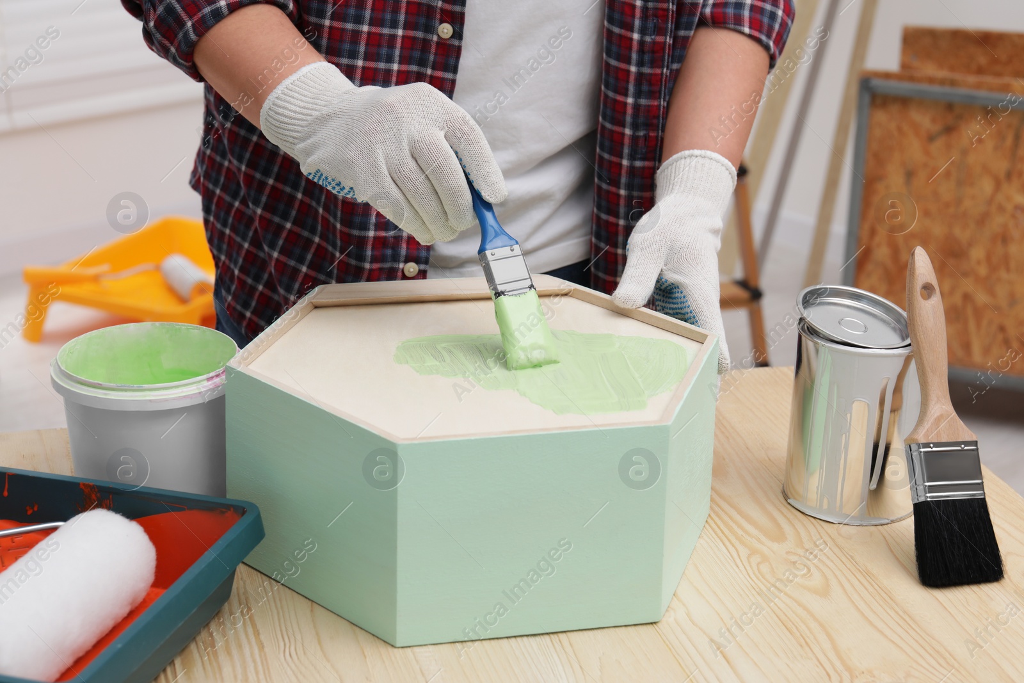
At what distance from the camera does the paint brush with wooden handle near <942, 456> appear? -> 0.973m or so.
depth of the white knitted work glove near <385, 148> -> It's 0.995m away.
In this picture, how far from the camera is the spot at pixel <234, 284>? -> The depth is 1.223m.
need distance the paint brush with wooden handle near <942, 456> to the plastic bucket of green paint near <146, 404> -> That's roughly 0.561m.
From where this photo was taken, how far away is the plastic bucket of green paint near <146, 404>? -> The plastic bucket of green paint near <146, 404> sits about 0.955m away.
What's the depth to the paint brush with blue handle near <512, 293>? -> It's about 1.001m away.
camera distance: the spot at pixel <144, 369> less than the hexagonal wooden box near <461, 472>? Write 1 for yes and 0 for no. -> 0
